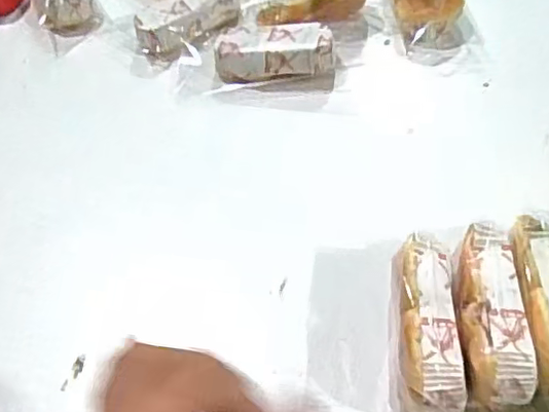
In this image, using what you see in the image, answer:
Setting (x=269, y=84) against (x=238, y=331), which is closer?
(x=238, y=331)

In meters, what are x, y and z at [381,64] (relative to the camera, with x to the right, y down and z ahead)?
(0.126, -0.166, 0.698)

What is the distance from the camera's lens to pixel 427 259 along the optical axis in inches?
18.33

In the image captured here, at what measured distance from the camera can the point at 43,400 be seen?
509 millimetres

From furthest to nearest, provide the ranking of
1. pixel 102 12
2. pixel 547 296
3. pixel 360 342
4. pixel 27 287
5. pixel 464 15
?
pixel 102 12 > pixel 464 15 > pixel 27 287 > pixel 360 342 > pixel 547 296

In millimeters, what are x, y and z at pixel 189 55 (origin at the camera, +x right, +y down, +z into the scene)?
(-103, -183, 737)

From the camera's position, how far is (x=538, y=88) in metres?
0.652

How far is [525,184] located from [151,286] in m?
0.369

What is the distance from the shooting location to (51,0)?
2.534 ft

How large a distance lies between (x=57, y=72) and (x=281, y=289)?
0.423m

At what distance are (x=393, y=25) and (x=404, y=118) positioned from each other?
0.139 meters

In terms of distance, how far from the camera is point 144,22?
72.3 cm

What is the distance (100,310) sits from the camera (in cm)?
55.6

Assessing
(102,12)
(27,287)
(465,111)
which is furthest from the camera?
(102,12)

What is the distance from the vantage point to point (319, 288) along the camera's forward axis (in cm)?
53.8

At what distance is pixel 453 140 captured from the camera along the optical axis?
0.618 metres

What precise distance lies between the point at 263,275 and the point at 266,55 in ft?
0.855

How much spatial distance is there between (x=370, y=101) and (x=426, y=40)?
0.366 ft

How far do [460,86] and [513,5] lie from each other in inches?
6.75

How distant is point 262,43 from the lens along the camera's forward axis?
2.223 ft

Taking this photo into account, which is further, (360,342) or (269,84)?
(269,84)

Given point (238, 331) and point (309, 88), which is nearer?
point (238, 331)

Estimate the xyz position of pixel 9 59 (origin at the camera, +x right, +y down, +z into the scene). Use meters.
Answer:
(-0.340, -0.189, 0.786)
